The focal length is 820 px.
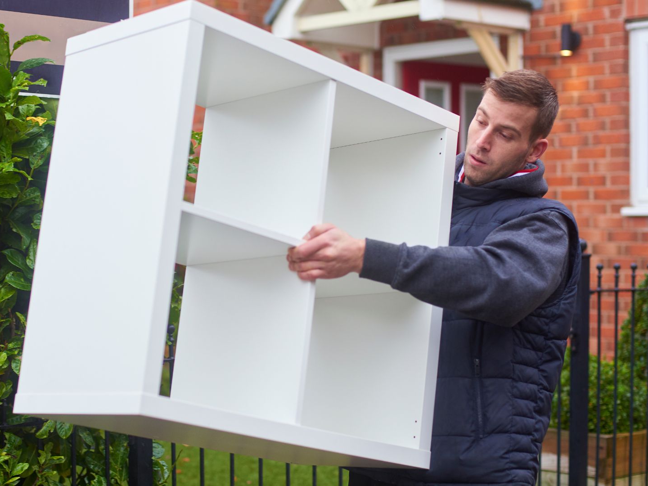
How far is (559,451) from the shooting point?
3.71m

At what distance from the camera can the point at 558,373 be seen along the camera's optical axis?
1928 millimetres

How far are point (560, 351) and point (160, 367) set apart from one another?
997 mm

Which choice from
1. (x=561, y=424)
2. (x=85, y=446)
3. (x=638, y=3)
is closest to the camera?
(x=85, y=446)

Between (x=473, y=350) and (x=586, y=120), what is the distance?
4.46m

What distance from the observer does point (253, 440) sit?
4.96ft

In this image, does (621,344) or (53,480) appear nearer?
(53,480)

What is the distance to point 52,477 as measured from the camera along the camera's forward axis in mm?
2050

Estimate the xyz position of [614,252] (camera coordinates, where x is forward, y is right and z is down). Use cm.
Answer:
(580, 207, 7)

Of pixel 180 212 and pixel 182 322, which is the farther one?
pixel 182 322

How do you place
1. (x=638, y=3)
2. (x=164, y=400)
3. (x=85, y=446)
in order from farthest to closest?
(x=638, y=3), (x=85, y=446), (x=164, y=400)

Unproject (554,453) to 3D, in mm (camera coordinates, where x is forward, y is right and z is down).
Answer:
(4694, 1328, 1211)

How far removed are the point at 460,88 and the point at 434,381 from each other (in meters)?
5.71

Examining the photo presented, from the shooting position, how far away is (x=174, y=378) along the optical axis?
1.83 m

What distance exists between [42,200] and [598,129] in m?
4.72

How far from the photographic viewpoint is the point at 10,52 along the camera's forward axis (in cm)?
201

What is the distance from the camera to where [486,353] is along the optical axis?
6.03ft

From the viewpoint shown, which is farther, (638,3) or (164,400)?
(638,3)

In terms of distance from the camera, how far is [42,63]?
203 cm

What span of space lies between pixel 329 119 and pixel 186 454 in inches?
163

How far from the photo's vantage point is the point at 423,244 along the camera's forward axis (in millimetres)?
1915

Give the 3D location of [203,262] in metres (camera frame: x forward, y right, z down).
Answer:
(1.78, -0.26, 0.04)

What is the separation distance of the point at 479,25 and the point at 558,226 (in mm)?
4165
